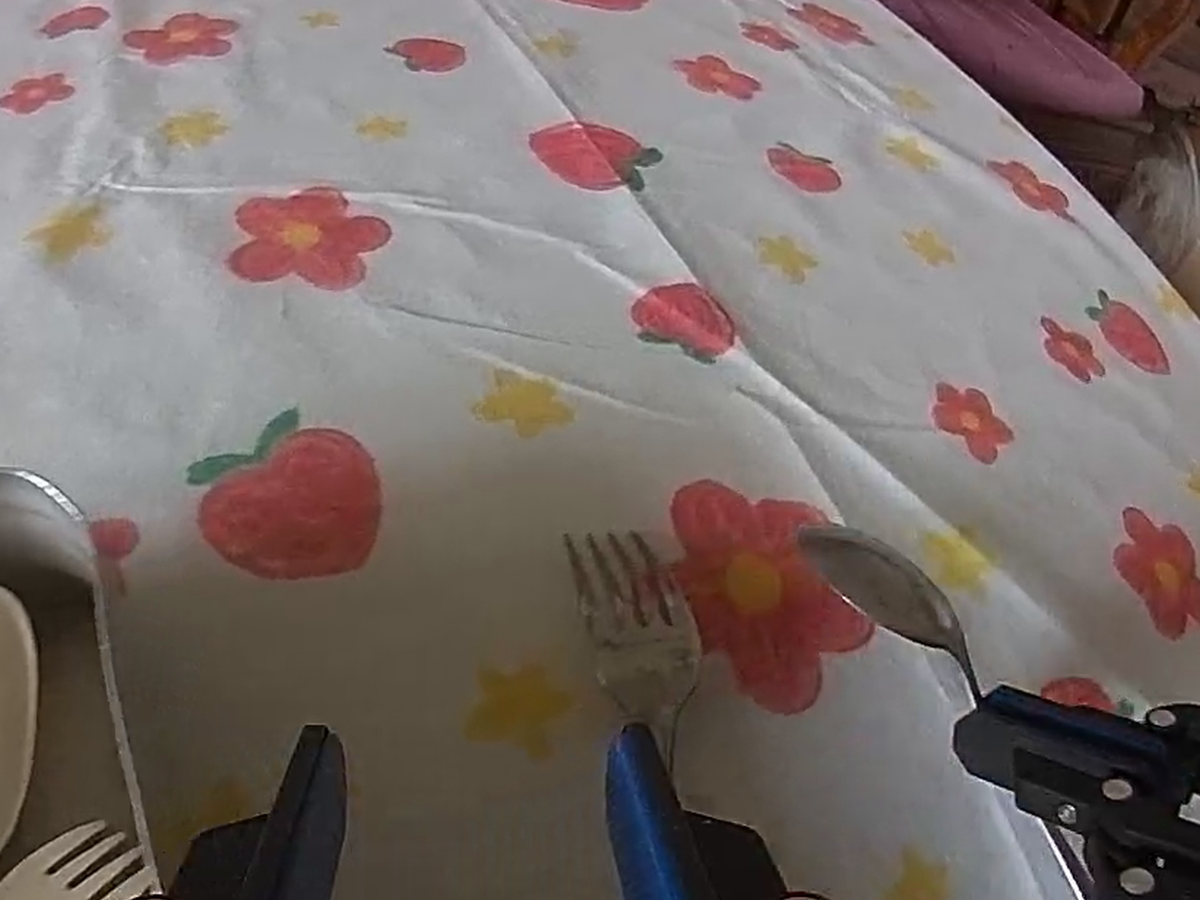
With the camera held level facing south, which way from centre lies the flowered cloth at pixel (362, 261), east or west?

east

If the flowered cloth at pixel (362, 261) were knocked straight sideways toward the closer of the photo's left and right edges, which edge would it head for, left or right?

left

